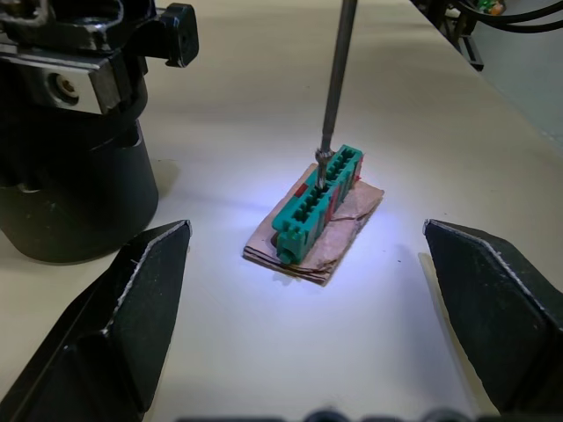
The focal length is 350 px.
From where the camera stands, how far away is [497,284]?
0.068 m

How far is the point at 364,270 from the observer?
0.342 feet

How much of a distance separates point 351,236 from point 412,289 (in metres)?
0.024

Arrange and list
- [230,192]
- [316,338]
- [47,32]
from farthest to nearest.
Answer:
[230,192]
[316,338]
[47,32]

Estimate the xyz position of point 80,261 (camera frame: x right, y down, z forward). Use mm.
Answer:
(-59, 15, 102)

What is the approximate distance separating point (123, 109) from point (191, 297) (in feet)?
0.170

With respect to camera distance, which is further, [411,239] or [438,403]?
[411,239]

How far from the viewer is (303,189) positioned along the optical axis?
0.107 metres

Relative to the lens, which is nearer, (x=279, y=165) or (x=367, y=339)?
(x=367, y=339)

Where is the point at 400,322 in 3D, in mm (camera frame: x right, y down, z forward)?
(33, 30, 93)

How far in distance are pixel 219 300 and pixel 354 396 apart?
0.138ft

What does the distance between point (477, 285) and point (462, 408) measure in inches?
1.16

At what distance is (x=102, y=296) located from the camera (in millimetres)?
62

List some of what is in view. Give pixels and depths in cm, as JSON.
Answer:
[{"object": "small green terminal block", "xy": [316, 205], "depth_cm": 10.3}]

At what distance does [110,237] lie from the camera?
10.0 cm

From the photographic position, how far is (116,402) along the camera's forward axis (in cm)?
6.2

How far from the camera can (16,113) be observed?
66 millimetres

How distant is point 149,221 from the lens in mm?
113
